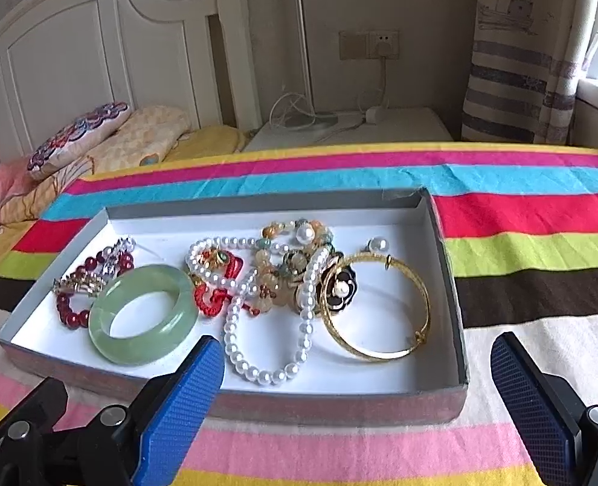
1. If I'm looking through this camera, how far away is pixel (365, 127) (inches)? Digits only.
36.0
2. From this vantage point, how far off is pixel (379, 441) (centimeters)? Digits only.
14.6
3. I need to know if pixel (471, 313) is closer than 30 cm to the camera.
yes
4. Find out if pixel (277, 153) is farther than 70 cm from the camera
no
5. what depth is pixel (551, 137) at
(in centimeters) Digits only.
51.3
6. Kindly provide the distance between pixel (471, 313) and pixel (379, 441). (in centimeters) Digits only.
9.5
